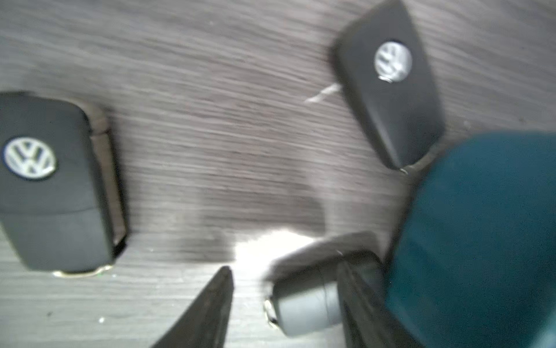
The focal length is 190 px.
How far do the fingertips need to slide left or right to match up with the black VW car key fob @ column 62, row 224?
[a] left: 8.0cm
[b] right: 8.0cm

a

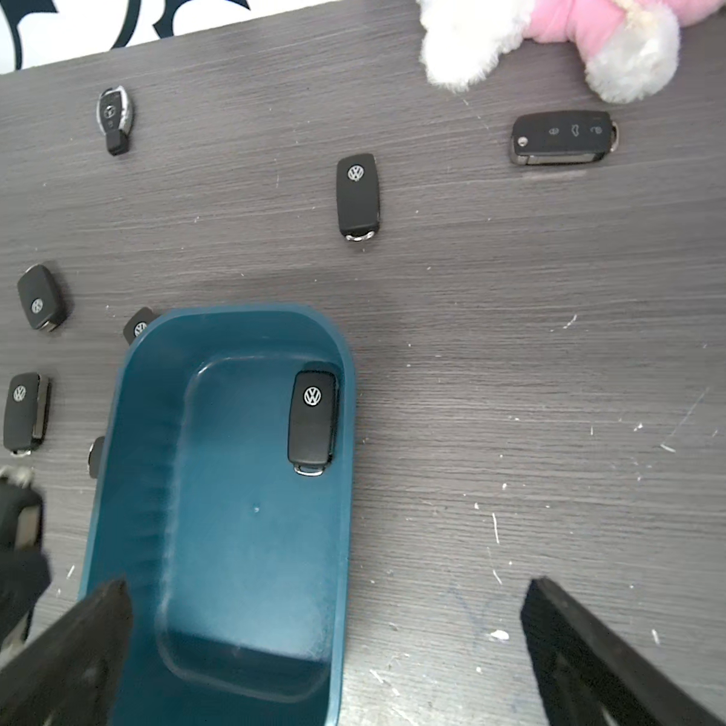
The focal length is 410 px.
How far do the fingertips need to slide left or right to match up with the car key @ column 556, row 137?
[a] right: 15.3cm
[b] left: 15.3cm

a

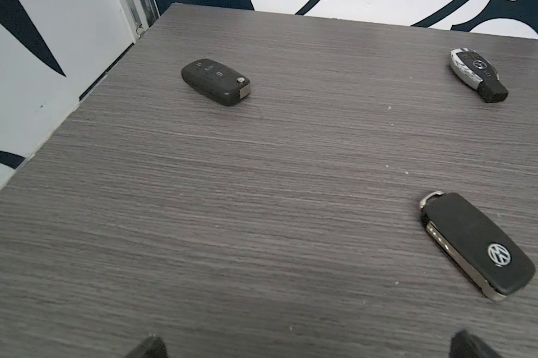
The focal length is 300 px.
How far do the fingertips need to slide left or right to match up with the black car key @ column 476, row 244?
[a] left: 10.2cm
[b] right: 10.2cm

b

